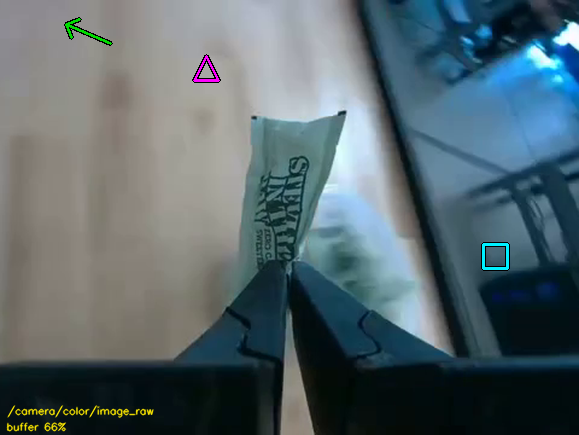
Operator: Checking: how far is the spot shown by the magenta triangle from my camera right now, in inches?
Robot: ~12.3 inches.
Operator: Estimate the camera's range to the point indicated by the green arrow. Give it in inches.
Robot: ~9.3 inches.
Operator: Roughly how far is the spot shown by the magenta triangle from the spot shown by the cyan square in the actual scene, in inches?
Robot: ~119.1 inches.
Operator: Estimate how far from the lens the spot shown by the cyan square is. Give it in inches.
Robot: ~114.0 inches.
